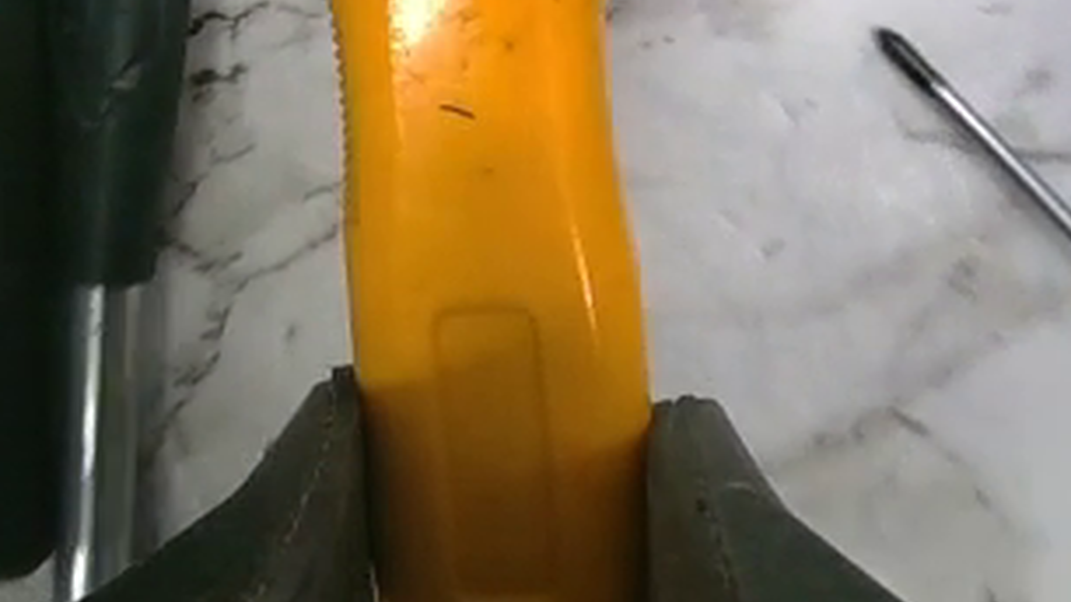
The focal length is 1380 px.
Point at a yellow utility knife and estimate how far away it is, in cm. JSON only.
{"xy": [488, 239], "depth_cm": 12.1}
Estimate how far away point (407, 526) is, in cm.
12.7
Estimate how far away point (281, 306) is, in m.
0.18
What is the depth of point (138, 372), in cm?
18.2
